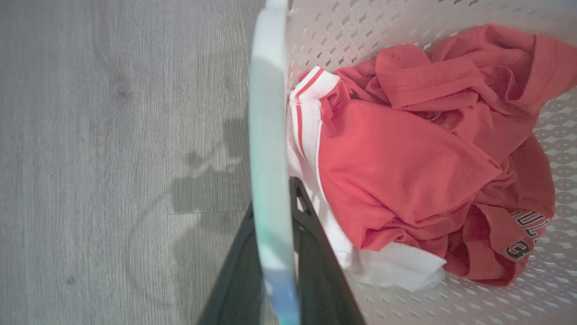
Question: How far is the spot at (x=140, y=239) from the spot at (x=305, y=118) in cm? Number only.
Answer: 27.4

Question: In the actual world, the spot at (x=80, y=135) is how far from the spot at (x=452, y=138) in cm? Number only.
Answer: 40.4

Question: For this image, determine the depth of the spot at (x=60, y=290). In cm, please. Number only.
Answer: 26.4

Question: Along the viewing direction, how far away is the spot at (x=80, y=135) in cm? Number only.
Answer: 27.8

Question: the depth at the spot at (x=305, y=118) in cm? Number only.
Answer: 15.3

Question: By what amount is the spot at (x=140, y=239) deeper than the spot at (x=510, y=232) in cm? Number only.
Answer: 10.7

